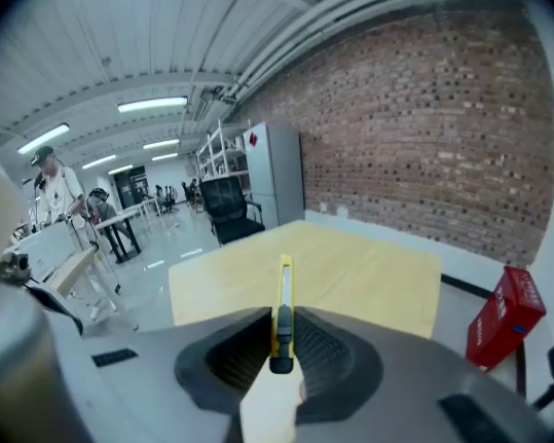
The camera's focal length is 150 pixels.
<question>Tell me the distance between the spot at pixel (x=247, y=296) and the spot at (x=365, y=266). (in centimetres) Return JSON.</question>
<answer>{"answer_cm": 29.2}</answer>
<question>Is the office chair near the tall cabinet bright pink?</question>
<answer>No, it's black.</answer>
<question>Depth-wise, which is further back, the spot at (x=365, y=266) or the spot at pixel (x=146, y=212)? Return JSON.</question>
<answer>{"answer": "spot at pixel (x=146, y=212)"}</answer>
<question>Need the farther of the spot at pixel (x=389, y=201) and the spot at pixel (x=291, y=179) from the camera. Return JSON.</question>
<answer>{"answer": "spot at pixel (x=291, y=179)"}</answer>
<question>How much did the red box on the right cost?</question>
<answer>I can't tell from the photo.</answer>
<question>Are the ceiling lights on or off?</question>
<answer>The ceiling lights are on.</answer>
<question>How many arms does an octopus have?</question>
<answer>Eight arms.</answer>
